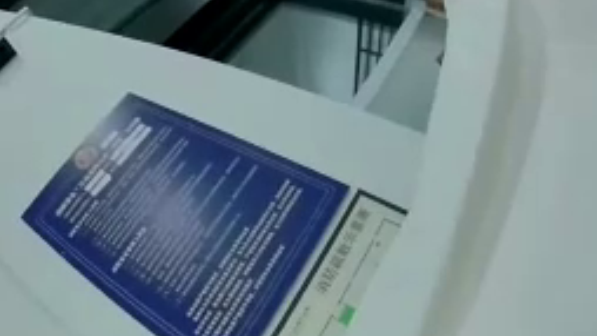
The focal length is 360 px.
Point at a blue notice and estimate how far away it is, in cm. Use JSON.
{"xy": [189, 229], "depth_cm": 47.9}
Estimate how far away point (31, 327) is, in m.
0.441
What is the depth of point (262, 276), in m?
0.439
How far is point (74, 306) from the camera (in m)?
0.448
